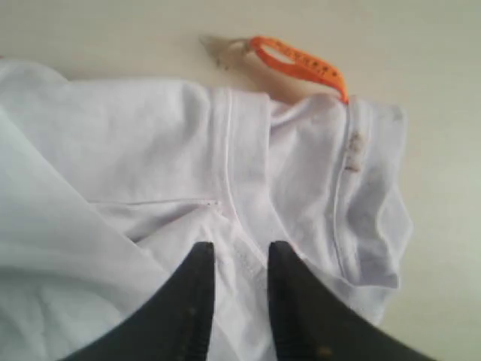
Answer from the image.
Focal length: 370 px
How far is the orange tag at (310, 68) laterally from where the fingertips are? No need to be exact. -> Roughly 0.03 m right.
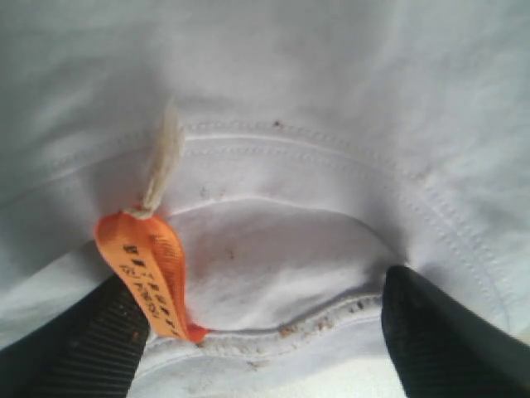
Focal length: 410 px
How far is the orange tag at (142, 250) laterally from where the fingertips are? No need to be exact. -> Roughly 0.03 m left.
